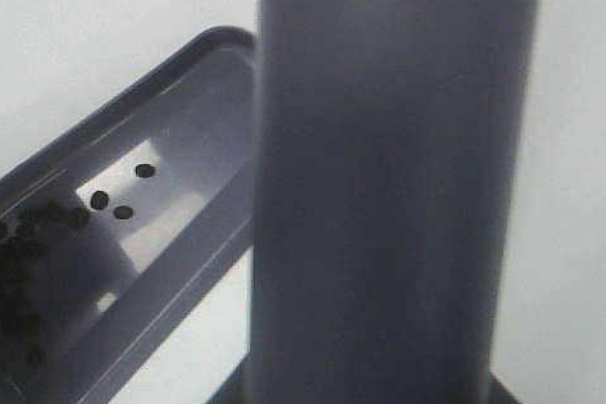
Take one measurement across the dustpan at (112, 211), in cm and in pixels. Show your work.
Physical span ≈ 11.3 cm
Opposite edges: (43, 148), (204, 295)
Span in the image = √((204 - 43)² + (295 - 148)²) = 218 px
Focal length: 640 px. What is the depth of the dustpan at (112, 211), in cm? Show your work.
Depth = focal length × physical span / span in the image = 640 × 11.3 / 218 = 33.2 cm
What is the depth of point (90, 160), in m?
0.33
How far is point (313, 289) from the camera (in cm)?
7.4
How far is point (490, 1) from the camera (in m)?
0.07
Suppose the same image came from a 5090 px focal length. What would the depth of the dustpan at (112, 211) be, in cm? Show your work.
Depth = focal length × physical span / span in the image = 5090 × 11.3 / 218 = 263.8 cm
